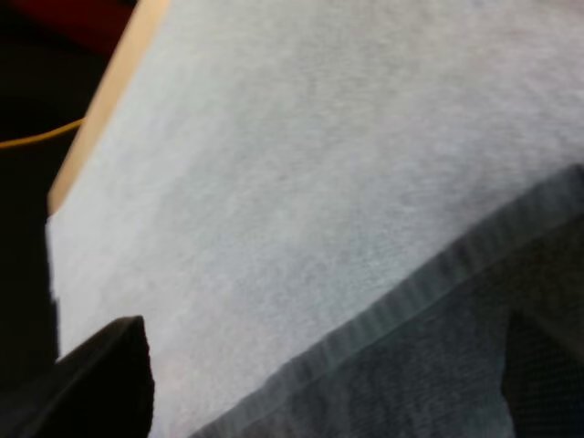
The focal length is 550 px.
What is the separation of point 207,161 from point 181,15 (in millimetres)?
119

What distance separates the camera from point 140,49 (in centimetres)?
48.7

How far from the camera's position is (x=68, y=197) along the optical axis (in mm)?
667

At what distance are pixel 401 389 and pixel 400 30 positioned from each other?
153mm

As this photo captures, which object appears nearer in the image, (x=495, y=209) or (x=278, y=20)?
(x=495, y=209)

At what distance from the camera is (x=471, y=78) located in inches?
8.28

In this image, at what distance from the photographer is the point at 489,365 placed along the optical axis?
0.201 metres

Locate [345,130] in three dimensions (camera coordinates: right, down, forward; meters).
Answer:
(0.023, -0.047, 0.269)

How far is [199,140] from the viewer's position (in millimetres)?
396

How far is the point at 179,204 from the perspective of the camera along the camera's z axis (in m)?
0.423

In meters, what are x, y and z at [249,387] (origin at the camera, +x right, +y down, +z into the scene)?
(-0.030, 0.098, 0.342)

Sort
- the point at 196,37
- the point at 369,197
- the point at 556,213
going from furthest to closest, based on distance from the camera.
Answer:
the point at 196,37
the point at 369,197
the point at 556,213

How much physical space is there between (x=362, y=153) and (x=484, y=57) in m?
0.072

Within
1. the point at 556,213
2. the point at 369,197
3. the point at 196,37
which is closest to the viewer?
the point at 556,213

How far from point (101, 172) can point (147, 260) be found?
14.4 cm

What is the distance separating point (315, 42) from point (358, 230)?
0.102 metres

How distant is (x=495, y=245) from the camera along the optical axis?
202 mm

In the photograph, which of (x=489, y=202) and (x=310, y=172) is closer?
(x=489, y=202)

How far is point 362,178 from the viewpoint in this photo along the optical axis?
0.260 metres

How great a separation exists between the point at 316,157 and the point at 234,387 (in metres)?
0.162

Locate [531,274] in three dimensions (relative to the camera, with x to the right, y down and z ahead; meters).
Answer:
(0.079, 0.016, 0.189)

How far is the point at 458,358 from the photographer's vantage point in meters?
0.212

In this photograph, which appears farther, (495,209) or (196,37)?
(196,37)
